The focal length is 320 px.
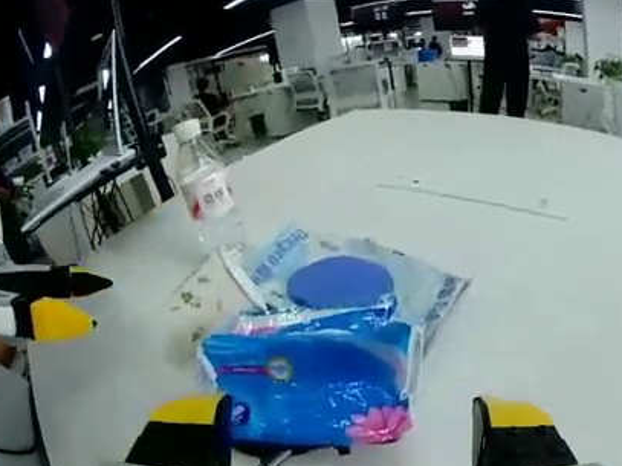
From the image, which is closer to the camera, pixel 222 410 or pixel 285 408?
pixel 222 410

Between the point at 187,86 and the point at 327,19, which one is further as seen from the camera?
the point at 187,86

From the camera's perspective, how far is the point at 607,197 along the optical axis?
0.33 m

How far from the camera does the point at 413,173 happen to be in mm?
514

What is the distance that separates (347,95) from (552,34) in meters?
4.01

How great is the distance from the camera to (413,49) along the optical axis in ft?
13.63

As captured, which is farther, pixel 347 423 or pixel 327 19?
pixel 327 19

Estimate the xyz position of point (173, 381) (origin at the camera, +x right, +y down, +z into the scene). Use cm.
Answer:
(-12.6, 12.8, 24.7)

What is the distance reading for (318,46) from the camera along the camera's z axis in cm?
473.5

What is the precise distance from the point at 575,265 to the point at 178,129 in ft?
1.49

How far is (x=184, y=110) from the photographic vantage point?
5109 mm

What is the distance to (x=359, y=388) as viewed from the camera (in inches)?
6.65

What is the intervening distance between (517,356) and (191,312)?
0.26 m

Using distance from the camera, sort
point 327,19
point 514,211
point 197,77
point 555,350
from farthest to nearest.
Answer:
point 197,77, point 327,19, point 514,211, point 555,350

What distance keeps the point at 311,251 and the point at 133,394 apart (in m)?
0.24

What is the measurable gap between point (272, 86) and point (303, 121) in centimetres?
72.7

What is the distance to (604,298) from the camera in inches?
7.85

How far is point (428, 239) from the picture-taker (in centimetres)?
34.6

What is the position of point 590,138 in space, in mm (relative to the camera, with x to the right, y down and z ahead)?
(702, -267, 566)

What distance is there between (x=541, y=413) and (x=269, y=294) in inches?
10.46

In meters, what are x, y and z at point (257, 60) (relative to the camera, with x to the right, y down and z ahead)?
(-1.007, -3.052, 5.060)

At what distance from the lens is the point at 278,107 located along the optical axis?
4.21 metres

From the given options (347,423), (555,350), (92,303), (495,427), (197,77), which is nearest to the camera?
(495,427)
